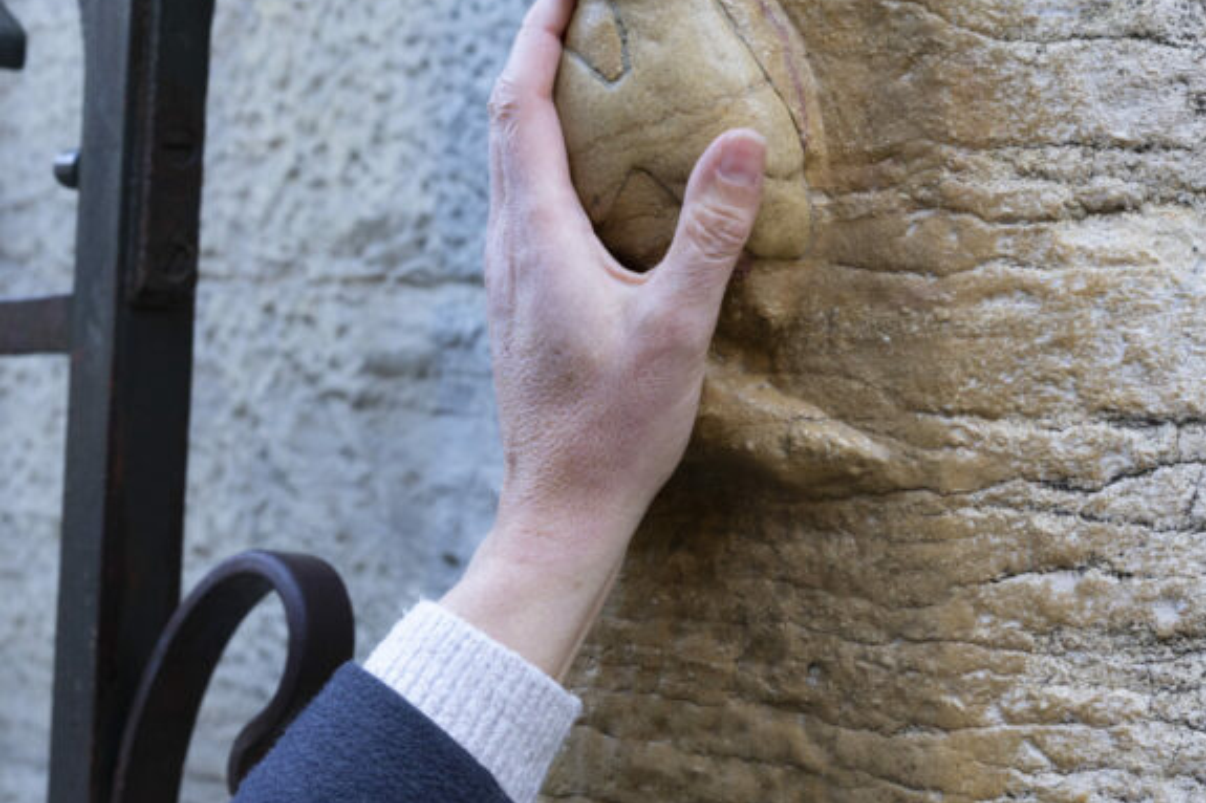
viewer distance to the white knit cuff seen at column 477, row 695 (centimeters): 81.7
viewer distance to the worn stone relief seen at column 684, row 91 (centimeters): 83.3
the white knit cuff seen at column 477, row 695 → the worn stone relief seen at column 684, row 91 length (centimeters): 17.9
